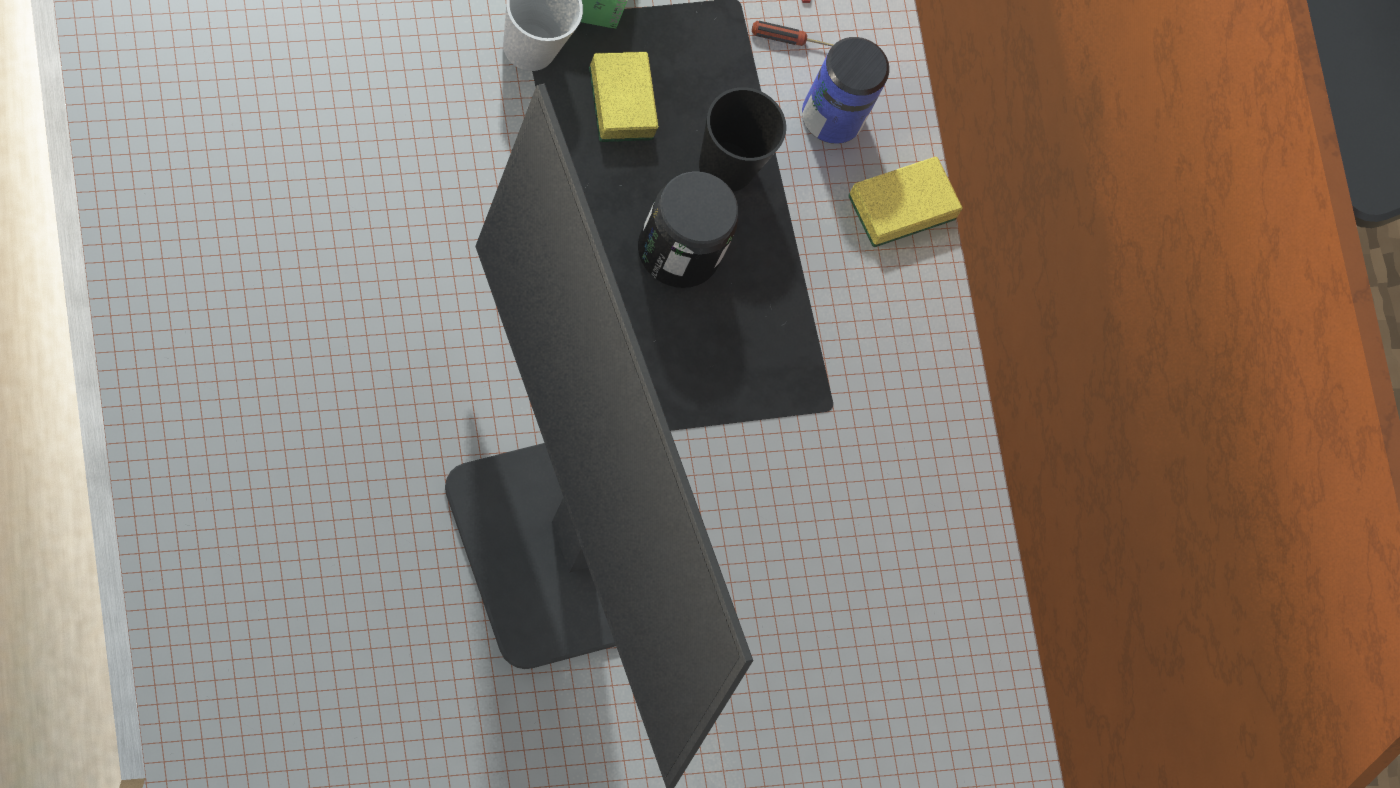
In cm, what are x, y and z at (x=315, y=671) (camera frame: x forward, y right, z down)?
(471.2, -37.1, 26.8)

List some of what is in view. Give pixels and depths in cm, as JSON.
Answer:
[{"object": "can", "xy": [845, 90], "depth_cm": 493.9}]

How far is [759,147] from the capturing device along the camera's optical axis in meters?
4.99

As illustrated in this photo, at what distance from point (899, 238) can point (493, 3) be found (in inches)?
19.02

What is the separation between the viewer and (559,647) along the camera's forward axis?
15.620 feet

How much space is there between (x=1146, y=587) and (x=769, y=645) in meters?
0.53

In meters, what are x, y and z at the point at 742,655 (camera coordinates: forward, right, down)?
(4.299, 0.037, 0.230)

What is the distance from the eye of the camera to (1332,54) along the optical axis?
5.75 m

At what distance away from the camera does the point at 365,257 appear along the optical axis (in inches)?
192.60

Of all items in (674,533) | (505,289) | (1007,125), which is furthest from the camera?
(1007,125)

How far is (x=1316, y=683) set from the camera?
4.69m

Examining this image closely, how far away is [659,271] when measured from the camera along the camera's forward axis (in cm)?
492.2

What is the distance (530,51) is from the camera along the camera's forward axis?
4.96m

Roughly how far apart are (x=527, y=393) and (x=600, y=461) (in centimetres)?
20.6

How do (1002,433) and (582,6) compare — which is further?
(1002,433)

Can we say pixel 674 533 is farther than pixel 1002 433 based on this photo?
No

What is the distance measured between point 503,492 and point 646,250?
0.30 metres

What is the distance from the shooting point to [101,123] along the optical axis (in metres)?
4.89
